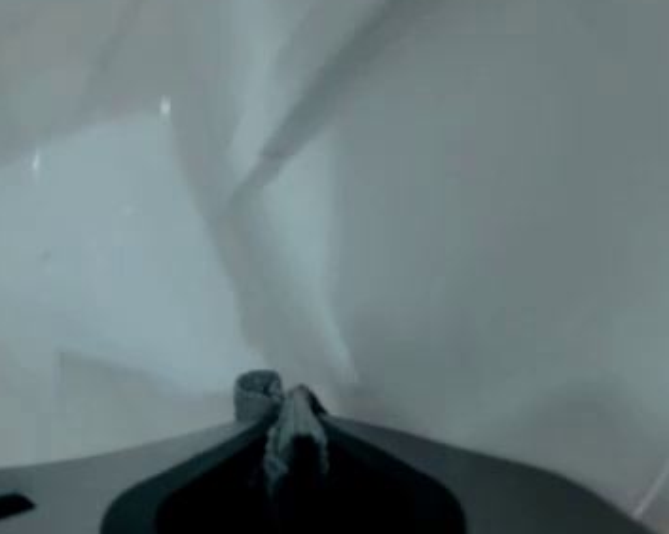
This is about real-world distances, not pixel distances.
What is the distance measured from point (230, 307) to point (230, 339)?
0.02m

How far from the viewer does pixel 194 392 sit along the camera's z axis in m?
0.14

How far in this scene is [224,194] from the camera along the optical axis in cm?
13.4

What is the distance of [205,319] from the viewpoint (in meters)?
0.14

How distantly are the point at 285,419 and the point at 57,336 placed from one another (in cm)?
12.0

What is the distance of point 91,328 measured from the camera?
0.355 feet

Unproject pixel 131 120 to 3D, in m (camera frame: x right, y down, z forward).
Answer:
(-0.098, -0.074, 0.111)

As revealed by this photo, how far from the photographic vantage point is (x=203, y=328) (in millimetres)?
137

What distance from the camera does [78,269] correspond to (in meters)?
0.10

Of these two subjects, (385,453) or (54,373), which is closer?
(385,453)

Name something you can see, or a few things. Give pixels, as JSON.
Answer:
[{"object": "water dispenser cabinet", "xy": [46, 264]}]

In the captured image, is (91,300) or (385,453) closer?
(385,453)

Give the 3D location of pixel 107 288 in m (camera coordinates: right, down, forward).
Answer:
(-0.109, 0.010, 0.112)

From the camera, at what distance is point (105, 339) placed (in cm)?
11.2

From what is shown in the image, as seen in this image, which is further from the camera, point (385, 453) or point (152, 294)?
point (152, 294)

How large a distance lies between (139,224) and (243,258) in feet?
0.18

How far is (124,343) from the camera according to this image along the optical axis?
117 millimetres

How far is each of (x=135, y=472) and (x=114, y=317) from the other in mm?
90
